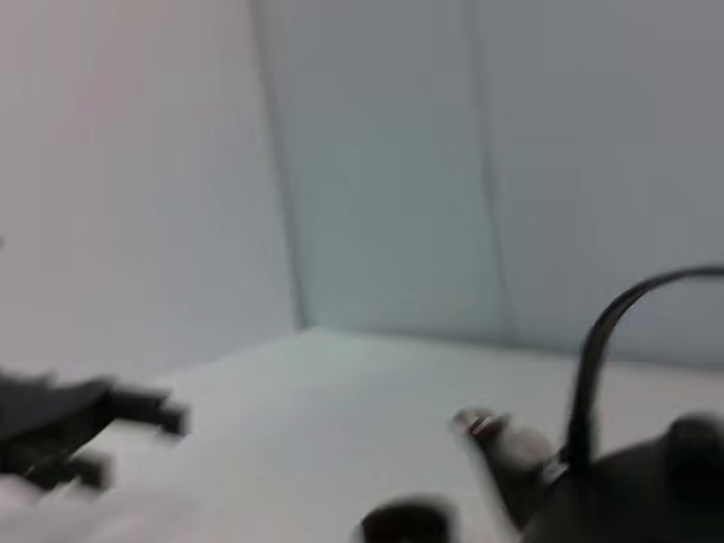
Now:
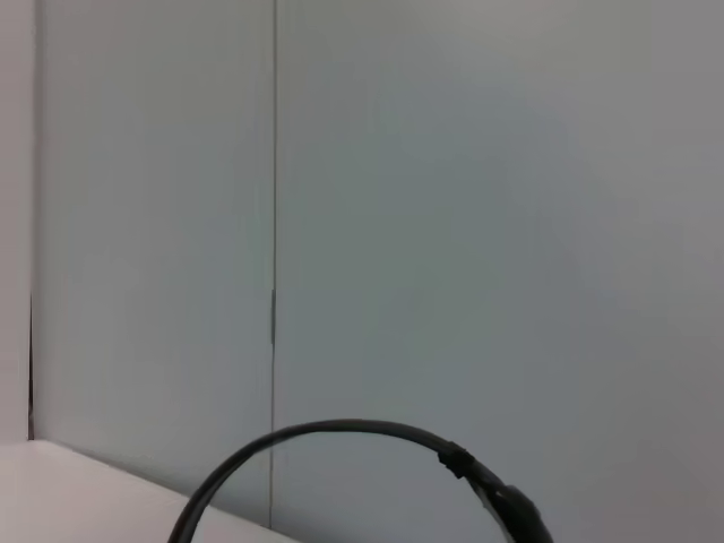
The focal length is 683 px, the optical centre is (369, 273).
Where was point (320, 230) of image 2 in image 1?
[517, 97]
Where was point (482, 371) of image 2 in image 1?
[683, 178]
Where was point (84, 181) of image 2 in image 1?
[304, 111]
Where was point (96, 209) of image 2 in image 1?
[319, 131]
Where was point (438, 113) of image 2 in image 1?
out of view
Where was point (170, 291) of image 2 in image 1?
[394, 182]
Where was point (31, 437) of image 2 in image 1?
[304, 325]
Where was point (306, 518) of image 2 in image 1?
[544, 334]
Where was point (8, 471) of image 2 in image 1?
[300, 344]
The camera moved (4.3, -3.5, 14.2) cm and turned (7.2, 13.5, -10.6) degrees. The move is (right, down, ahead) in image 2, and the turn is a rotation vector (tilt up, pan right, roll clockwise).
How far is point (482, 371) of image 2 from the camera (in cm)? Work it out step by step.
Match in image 1: (683, 178)
Lens distortion: small
Corrected for the turn = (683, 178) rotated by (-7.2, -13.5, 10.6) degrees = (507, 309)
Parallax in y = 309 - 371 = -62 px
Pixels from centre = 309 - 273 = 36 px
Depth = (focal length * move down - pixels from centre * move ahead) / parallax = (683 * (-3.5) - 36 * 14.2) / (-62) = (-2390.5 - 511.2) / (-62) = -2901.7 / (-62) = 46.8 cm
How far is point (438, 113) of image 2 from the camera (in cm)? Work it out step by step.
Match in image 1: out of view, so can't triangulate
Estimated depth: about 48.4 cm
